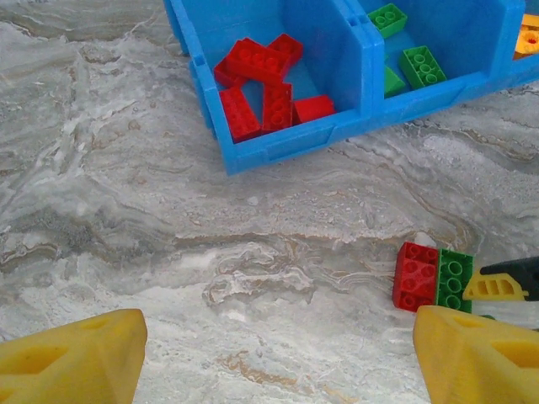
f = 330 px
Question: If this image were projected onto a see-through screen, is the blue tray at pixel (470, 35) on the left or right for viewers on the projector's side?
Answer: right

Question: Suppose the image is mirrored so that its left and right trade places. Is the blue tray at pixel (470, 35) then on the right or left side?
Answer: left

